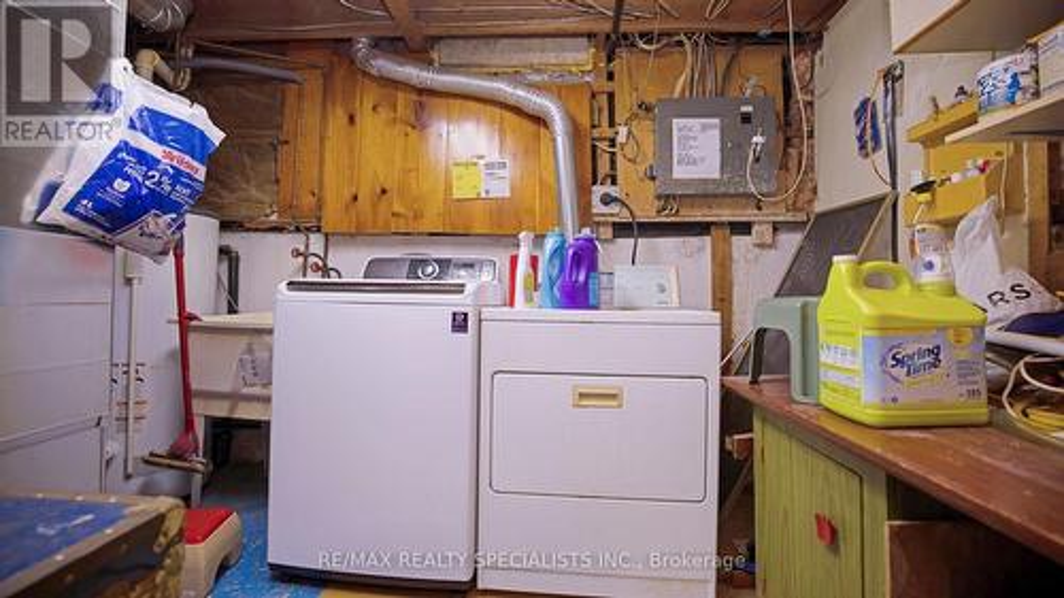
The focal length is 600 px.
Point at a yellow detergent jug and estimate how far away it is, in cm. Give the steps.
Pixel: (899, 350)
Edges: (824, 294), (988, 416)
Span in pixels = √((988 − 824)² + (416 − 294)²) = 204 px
Actual span ≈ 30.9 cm
Depth = focal length × actual span / span in pixels = 600 × 30.9 / 204 = 90.9 cm
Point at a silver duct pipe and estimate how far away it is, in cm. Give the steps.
Pixel: (494, 94)
Edges: (358, 39), (575, 164)
Span in pixels = √((575 − 358)² + (164 − 39)²) = 250 px
Actual span ≈ 92.7 cm
Depth = focal length × actual span / span in pixels = 600 × 92.7 / 250 = 222.5 cm
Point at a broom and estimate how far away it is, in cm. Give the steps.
Pixel: (188, 435)
Edges: (181, 239), (181, 469)
Span in pixels = 469 − 239 = 230 px
Actual span ≈ 69.3 cm
Depth = focal length × actual span / span in pixels = 600 × 69.3 / 230 = 180.8 cm
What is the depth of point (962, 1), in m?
1.032
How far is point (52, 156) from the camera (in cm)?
158.5
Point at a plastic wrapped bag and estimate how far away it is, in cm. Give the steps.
Pixel: (139, 171)
Edges: (96, 237), (184, 98)
Span in pixels = √((184 − 96)² + (237 − 98)²) = 165 px
Actual span ≈ 42.4 cm
Depth = focal length × actual span / span in pixels = 600 × 42.4 / 165 = 154.2 cm
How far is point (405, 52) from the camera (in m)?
2.365
